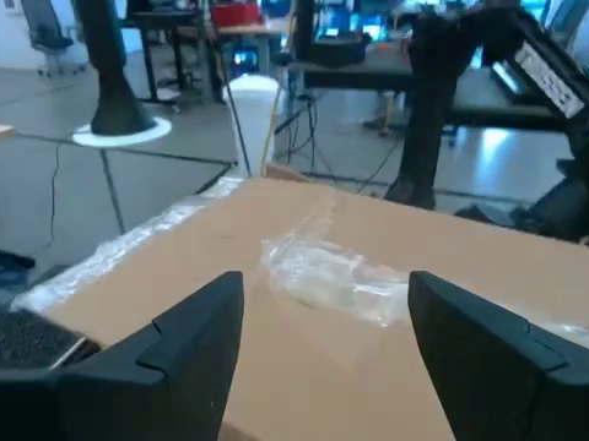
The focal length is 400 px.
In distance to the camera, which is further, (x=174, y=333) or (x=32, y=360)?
(x=32, y=360)

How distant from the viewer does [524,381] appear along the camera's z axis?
0.06 m

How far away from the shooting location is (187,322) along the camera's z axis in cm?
7.4

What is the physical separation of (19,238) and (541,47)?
2.38 metres

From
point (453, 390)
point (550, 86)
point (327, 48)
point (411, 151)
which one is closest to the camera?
point (453, 390)

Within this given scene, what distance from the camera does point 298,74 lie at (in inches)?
43.35

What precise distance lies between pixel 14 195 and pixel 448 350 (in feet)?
9.79

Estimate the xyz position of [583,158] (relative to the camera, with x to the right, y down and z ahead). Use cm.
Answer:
(29.3, -6.3, 40.1)

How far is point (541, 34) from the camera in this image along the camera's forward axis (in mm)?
417

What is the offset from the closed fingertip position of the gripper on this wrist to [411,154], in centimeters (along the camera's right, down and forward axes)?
(16.7, -11.9, 49.0)

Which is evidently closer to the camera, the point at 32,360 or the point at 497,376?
the point at 497,376

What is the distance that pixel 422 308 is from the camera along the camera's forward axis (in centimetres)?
9.6

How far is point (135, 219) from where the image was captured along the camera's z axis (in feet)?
7.31

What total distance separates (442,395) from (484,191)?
269.3cm

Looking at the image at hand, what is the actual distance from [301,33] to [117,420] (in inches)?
44.77

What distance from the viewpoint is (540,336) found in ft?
0.23

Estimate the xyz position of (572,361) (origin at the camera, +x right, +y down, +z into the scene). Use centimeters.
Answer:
(4.2, 2.2, 6.0)

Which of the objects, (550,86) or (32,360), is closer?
(550,86)

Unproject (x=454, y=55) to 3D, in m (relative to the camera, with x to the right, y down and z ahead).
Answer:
(0.199, -0.205, 0.493)

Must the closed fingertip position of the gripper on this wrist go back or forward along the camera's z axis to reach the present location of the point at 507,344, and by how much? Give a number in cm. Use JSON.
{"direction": "back", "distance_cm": 4.4}

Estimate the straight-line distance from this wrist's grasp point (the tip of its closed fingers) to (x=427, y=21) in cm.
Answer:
48.4

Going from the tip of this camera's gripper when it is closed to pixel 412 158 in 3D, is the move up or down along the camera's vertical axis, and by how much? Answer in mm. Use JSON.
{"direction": "up", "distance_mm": 113}

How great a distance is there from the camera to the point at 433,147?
58.9 cm

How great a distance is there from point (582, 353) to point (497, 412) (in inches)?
0.67

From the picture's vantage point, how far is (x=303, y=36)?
41.52 inches

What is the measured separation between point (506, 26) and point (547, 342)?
0.47 metres

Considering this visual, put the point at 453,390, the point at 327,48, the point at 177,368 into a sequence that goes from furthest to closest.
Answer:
the point at 327,48, the point at 453,390, the point at 177,368
